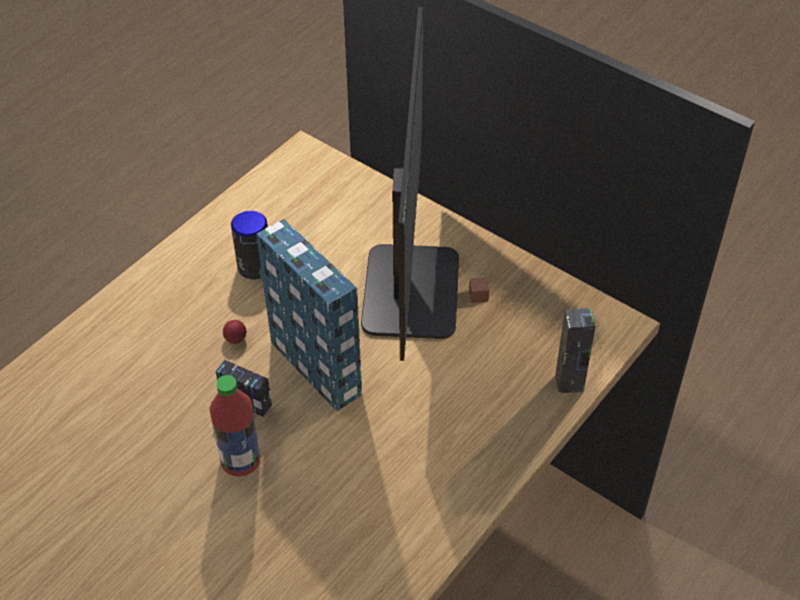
the can near (247, 242) z-depth (centimetres): 218
the box near (311, 313) z-depth (centimetres): 193
the bottle near (234, 428) z-depth (centimetres): 188
the surface at (80, 477) z-depth (centimetres): 198
the ball near (234, 331) z-depth (centimetres): 213
the surface at (257, 253) z-depth (centimetres): 220
Euclidean the ball near (234, 331)–the surface at (379, 272) (centimetres): 30
